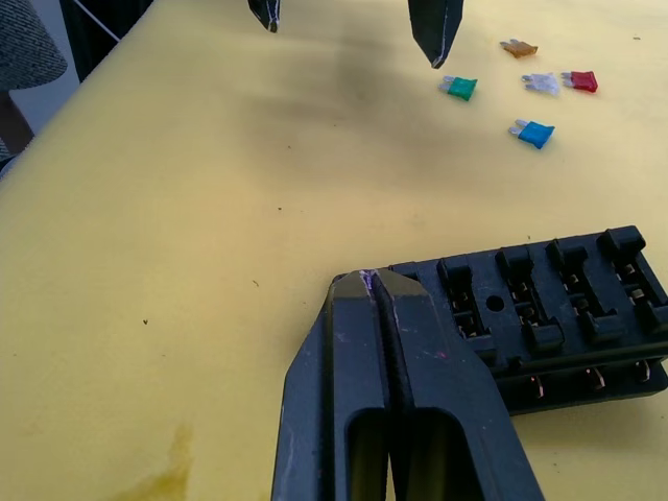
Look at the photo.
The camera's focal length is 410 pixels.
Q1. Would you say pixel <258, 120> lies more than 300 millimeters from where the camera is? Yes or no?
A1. No.

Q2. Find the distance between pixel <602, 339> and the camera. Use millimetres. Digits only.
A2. 114

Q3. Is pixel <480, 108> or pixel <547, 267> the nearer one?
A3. pixel <547, 267>

